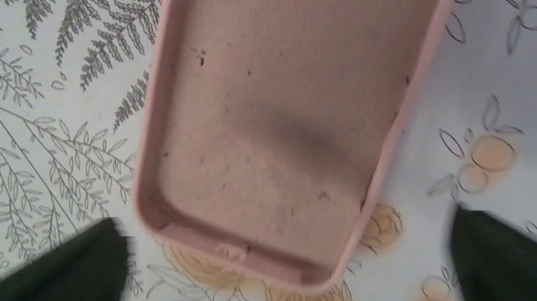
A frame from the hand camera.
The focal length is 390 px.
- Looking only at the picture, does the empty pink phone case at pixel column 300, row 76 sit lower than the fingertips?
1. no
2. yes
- 1
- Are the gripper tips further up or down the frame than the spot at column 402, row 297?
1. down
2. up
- 2
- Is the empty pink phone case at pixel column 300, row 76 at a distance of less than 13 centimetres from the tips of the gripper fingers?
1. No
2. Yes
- 2
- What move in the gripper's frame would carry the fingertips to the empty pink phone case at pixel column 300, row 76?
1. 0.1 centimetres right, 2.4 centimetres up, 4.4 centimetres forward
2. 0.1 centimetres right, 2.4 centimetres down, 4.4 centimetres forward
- 1
